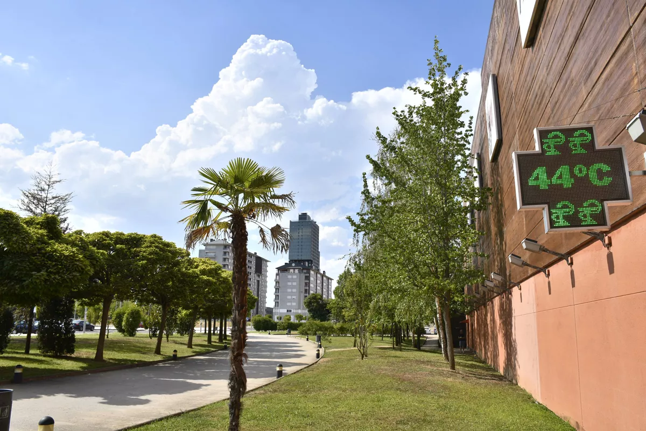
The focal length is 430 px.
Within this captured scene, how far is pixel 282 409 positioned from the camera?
9977 millimetres

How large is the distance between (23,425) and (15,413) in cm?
125

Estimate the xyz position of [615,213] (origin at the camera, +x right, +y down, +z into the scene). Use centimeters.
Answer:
(385, -3, 566)

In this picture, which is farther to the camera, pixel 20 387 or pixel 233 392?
pixel 20 387

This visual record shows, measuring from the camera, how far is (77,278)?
14.5 meters

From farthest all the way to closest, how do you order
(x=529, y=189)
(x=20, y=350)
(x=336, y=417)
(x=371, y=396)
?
(x=20, y=350) > (x=371, y=396) > (x=336, y=417) > (x=529, y=189)

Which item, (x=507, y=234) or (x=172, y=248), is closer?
(x=507, y=234)

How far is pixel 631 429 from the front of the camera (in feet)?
18.4

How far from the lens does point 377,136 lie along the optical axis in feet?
60.2

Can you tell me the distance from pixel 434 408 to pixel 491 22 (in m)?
14.1

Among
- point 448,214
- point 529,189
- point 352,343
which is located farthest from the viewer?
point 352,343

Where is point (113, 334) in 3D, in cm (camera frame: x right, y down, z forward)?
(-2197, 1252, 4506)

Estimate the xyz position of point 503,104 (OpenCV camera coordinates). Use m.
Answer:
(5.96, -3.66, 14.20)

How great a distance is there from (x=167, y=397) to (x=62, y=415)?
3.19m

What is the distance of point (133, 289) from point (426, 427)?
59.8 ft

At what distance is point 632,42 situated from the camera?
197 inches

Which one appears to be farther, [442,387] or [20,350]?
[20,350]

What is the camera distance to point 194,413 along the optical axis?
32.6 ft

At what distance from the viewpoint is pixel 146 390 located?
13.3m

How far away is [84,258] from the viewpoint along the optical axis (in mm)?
15242

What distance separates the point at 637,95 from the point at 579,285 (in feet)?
12.3

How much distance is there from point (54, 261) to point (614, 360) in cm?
1550

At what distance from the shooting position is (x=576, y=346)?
25.6ft
